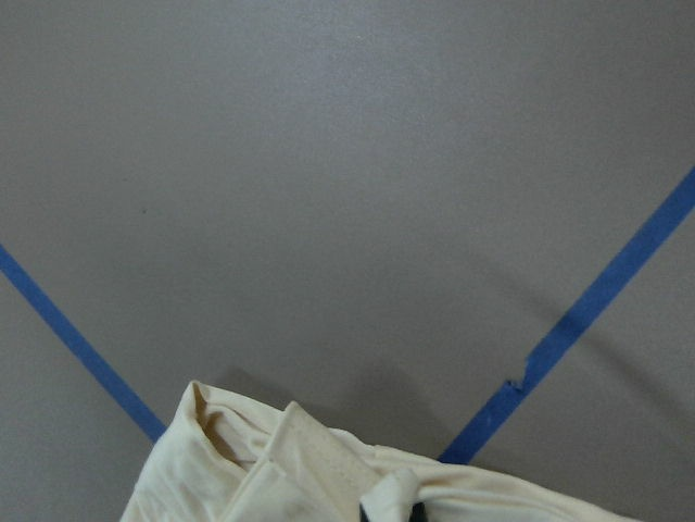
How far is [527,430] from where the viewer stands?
0.657 ft

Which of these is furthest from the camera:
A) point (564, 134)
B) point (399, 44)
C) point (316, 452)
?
point (399, 44)

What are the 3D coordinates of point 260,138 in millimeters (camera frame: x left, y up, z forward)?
(43, 58, 243)

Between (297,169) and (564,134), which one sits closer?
(564,134)

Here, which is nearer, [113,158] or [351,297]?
[351,297]

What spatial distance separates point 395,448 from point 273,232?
111 millimetres

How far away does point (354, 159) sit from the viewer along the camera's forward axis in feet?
0.75

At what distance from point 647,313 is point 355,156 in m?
0.14

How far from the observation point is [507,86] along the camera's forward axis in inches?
8.53

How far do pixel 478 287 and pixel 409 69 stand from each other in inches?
4.05

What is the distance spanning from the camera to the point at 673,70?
0.20 meters

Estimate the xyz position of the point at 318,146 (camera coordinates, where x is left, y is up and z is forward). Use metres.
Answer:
(0.014, 0.053, 0.235)

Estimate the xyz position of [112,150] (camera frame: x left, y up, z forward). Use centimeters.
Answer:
(12.4, 5.7, 26.4)

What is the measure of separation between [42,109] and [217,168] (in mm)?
116

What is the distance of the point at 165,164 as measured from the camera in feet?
0.84

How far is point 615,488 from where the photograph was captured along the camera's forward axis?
7.53 inches

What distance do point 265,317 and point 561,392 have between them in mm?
130

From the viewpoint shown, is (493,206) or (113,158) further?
(113,158)

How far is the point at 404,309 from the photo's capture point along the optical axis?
0.714 feet

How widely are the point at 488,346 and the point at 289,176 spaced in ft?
0.39

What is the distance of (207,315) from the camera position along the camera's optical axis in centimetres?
24.1

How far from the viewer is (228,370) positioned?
0.772 feet

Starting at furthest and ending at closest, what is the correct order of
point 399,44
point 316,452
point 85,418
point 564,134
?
1. point 85,418
2. point 399,44
3. point 564,134
4. point 316,452
